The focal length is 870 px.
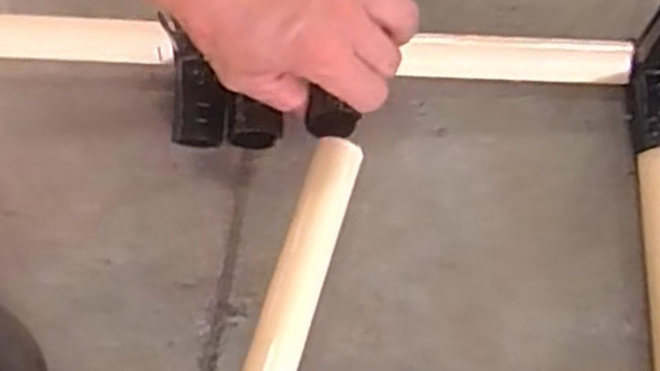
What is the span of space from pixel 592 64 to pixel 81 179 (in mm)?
338

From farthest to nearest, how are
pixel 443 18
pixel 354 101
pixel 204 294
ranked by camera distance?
pixel 443 18, pixel 204 294, pixel 354 101

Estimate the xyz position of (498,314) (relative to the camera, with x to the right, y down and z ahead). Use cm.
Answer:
(10.3, 7.9, 53.0)

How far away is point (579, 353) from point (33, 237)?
0.34 meters

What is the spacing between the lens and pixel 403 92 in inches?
22.59

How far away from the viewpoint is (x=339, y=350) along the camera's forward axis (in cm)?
51.8

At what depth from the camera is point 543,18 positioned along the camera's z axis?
59.9 centimetres

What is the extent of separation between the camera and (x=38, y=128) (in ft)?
1.89

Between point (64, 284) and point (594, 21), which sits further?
point (594, 21)

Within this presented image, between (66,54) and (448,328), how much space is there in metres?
0.30

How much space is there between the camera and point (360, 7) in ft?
1.51

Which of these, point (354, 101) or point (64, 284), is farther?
point (64, 284)

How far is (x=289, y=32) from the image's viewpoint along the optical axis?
1.461 feet

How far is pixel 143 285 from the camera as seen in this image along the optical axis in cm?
53.7

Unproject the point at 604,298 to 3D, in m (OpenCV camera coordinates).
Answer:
(0.170, 0.070, 0.533)

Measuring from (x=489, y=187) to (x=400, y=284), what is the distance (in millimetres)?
88

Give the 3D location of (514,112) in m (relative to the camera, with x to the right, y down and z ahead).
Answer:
(0.123, -0.048, 0.578)

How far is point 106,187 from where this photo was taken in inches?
22.10

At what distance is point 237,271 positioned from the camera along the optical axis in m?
0.54

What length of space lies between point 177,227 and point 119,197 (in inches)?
1.68

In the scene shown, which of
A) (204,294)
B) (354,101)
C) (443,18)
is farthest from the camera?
(443,18)

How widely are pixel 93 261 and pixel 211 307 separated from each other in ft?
0.26
